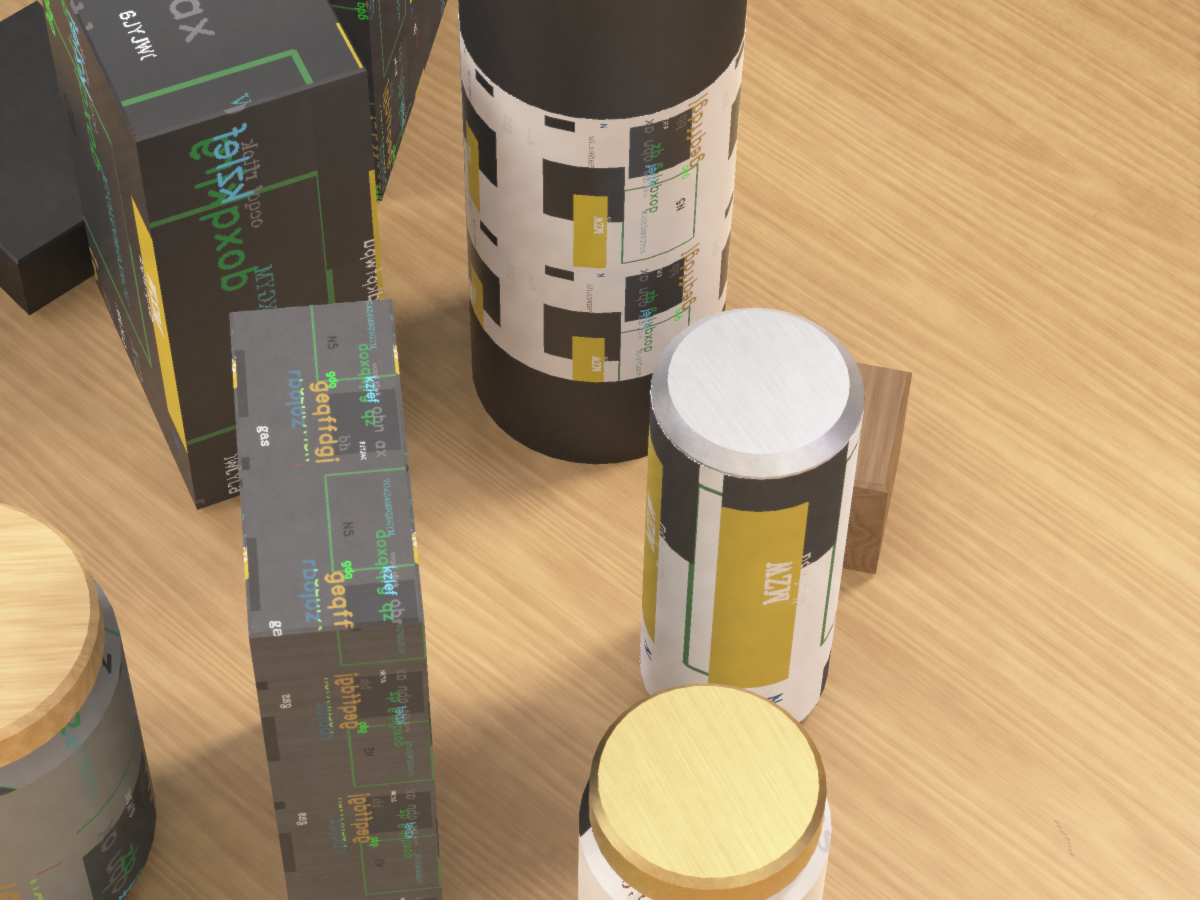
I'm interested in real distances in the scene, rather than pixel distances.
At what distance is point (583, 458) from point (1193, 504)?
0.592 ft

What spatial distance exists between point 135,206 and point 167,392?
80mm

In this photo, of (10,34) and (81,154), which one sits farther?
(10,34)

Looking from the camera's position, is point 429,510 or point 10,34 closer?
point 429,510

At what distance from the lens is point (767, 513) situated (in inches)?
29.28

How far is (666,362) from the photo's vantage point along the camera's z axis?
748mm

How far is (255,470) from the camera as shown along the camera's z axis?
0.672m

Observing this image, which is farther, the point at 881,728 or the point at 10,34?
the point at 10,34

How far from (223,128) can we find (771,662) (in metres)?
0.201

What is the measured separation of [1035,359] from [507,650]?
0.192 metres

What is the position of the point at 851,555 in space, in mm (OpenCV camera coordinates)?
(72, 30, 865)

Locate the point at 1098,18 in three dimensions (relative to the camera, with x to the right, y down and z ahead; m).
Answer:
(0.167, -0.144, 1.006)

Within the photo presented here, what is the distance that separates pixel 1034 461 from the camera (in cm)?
89.7

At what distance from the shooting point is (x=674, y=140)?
2.582 feet

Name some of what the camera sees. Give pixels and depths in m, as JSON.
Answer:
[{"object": "can", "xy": [748, 505], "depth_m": 0.741}]

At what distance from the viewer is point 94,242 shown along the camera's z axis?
35.47 inches

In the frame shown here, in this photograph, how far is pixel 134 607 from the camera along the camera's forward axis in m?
0.862

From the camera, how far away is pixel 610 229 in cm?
80.8
